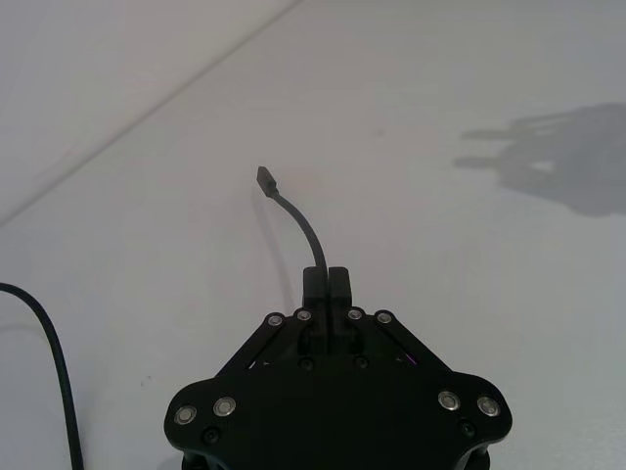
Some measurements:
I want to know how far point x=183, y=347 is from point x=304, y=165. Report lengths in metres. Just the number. 0.16
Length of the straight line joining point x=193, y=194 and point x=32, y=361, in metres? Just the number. 0.16
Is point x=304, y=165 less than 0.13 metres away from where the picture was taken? No.
